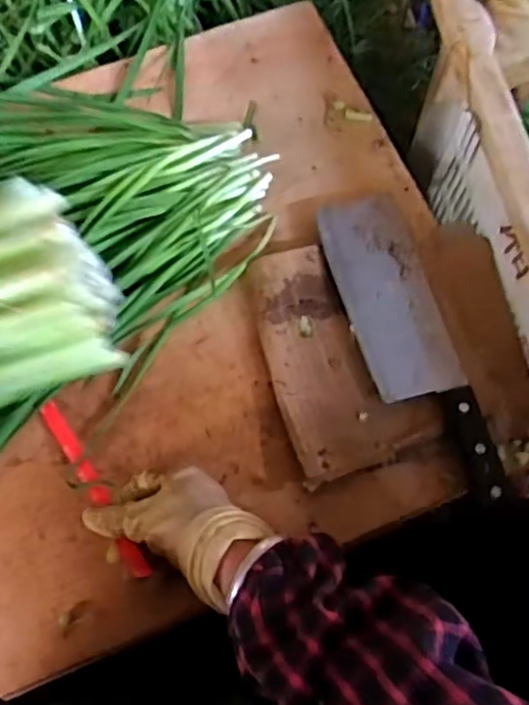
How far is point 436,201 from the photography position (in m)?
0.662

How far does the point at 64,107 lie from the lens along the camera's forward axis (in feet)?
1.976

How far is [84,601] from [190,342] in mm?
206

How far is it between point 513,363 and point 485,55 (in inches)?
8.77

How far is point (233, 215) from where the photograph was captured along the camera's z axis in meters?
0.558

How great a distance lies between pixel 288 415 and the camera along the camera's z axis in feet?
1.691

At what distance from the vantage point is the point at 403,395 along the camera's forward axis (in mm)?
517

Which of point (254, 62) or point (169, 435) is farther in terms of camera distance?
point (254, 62)

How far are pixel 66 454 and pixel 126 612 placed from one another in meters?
0.120

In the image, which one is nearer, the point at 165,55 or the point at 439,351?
the point at 439,351

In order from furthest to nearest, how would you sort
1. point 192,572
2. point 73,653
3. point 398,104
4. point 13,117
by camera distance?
point 398,104 → point 13,117 → point 73,653 → point 192,572

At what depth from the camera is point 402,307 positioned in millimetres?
539

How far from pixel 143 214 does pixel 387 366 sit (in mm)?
213

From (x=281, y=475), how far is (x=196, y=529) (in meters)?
0.125

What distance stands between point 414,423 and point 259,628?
0.216m

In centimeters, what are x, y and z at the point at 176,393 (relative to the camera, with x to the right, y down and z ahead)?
(-6.8, 3.2, 52.8)

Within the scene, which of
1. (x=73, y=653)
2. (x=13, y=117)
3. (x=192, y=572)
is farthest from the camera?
(x=13, y=117)

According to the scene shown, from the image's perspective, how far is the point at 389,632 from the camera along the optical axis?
1.138ft

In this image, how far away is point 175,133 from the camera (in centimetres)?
57.5

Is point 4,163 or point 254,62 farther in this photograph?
point 254,62

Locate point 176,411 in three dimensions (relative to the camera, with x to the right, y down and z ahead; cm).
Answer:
(-6.7, 4.5, 52.4)

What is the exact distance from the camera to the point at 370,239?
0.559m

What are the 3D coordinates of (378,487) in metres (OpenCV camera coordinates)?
(0.084, 0.101, 0.514)
